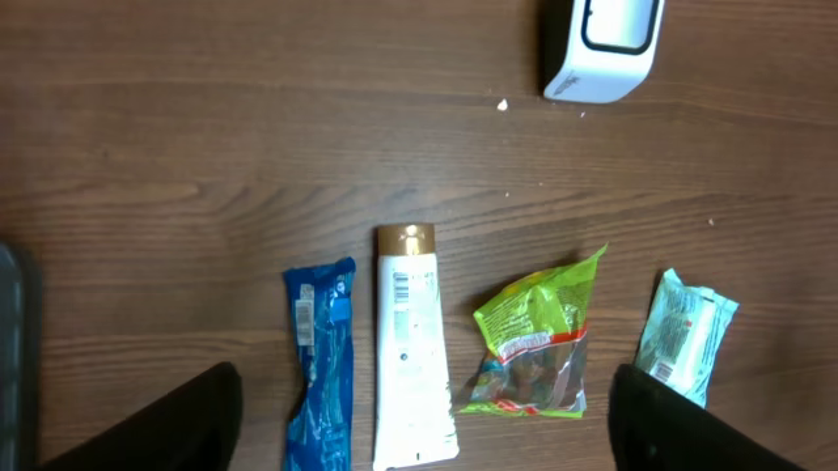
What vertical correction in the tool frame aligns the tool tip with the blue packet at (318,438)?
Down 22 centimeters.
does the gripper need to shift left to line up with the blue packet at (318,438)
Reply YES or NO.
YES.
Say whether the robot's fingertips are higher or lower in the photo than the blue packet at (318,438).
Higher.
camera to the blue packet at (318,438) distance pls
34 centimeters.
